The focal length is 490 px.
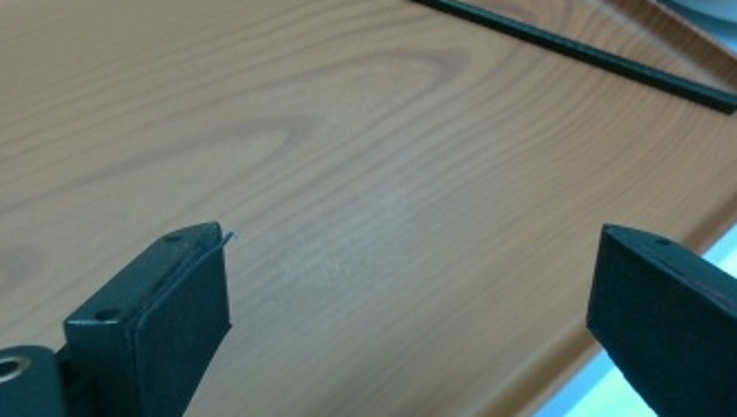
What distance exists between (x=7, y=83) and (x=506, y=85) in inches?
7.70

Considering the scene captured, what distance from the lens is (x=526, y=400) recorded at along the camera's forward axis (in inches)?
5.32

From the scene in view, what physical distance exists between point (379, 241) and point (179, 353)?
0.301ft

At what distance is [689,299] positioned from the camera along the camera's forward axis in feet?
0.240

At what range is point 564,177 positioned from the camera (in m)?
0.181

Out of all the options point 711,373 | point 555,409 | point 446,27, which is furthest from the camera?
point 446,27

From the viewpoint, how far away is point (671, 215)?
0.578ft

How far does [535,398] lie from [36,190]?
0.554ft

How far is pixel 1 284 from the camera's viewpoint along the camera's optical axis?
0.142m

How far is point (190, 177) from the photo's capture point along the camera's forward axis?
168mm

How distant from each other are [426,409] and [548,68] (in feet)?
0.504

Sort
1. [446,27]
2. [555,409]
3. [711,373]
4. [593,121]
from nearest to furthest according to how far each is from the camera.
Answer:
[711,373] < [555,409] < [593,121] < [446,27]

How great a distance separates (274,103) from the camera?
0.619ft

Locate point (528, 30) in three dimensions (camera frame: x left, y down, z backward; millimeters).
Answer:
(-71, -79, -218)

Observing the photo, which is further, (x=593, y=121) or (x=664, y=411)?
(x=593, y=121)

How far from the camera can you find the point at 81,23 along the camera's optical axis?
7.98 inches

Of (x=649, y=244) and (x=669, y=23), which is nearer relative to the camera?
(x=649, y=244)

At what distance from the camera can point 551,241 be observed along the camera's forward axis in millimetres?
166

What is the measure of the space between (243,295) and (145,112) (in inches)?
3.32

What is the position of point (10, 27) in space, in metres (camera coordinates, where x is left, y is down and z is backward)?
(0.147, -0.074, -0.198)

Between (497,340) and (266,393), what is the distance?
7.0 cm

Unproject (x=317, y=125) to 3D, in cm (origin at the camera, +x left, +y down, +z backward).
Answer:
(1.9, -3.1, -18.5)

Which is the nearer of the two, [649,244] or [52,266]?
[649,244]
